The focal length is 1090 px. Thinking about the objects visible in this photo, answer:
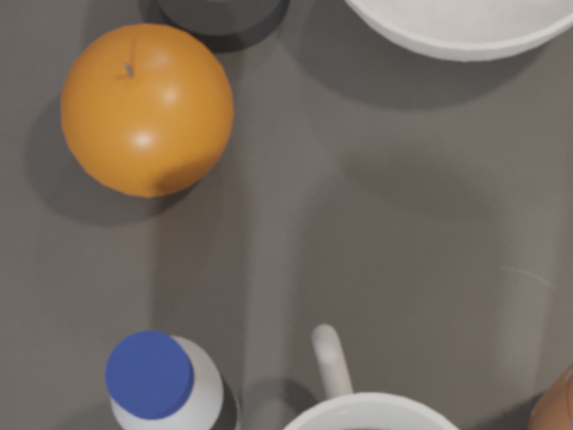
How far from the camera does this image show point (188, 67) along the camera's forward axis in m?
0.473

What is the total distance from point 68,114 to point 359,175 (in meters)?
0.140

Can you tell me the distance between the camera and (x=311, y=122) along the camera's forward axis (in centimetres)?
53.2

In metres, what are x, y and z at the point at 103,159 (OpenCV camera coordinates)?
(-0.080, -0.024, 0.474)

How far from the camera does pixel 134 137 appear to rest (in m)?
0.465

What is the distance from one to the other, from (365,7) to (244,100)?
83 mm

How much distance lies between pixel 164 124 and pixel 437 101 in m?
0.143

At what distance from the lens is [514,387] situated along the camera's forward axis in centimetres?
48.4

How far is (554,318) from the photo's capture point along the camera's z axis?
49.3 cm

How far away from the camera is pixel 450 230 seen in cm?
51.0

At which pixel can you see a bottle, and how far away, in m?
[172, 398], 0.377 m

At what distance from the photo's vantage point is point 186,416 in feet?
1.302

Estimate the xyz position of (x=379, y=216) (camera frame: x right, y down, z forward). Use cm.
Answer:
(4.4, 0.1, 51.4)

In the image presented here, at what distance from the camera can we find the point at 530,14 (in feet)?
1.748
